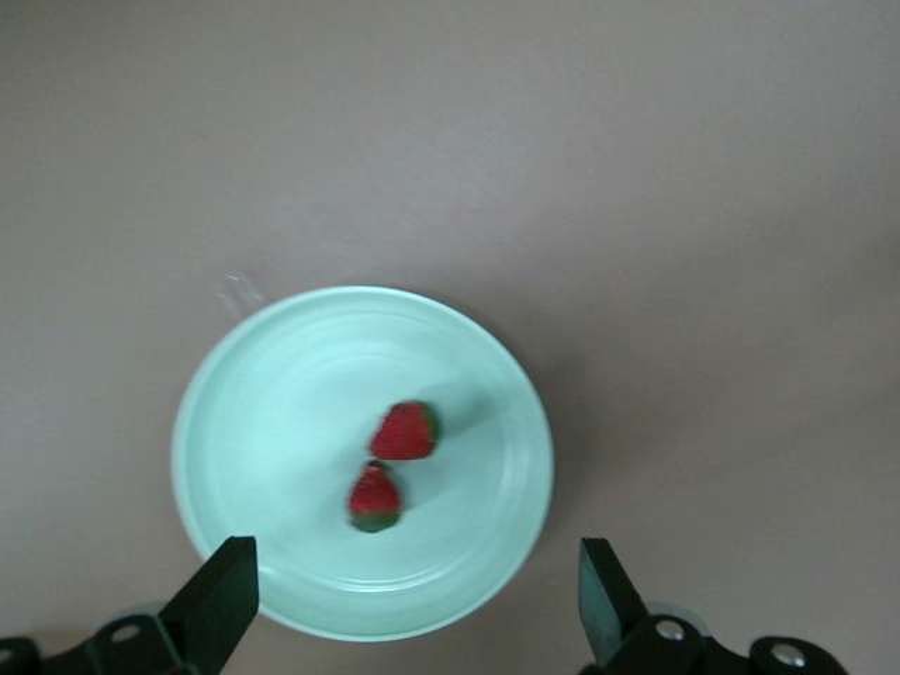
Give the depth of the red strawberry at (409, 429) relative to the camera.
0.280 m.
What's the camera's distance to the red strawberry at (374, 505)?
0.285 m.
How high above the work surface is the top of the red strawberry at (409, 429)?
0.032 m.
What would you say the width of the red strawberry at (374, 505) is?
0.028 m.
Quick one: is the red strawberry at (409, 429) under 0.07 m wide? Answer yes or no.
Yes.
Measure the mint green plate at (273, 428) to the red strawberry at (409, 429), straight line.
0.082 m.
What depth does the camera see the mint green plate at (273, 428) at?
0.304 m.
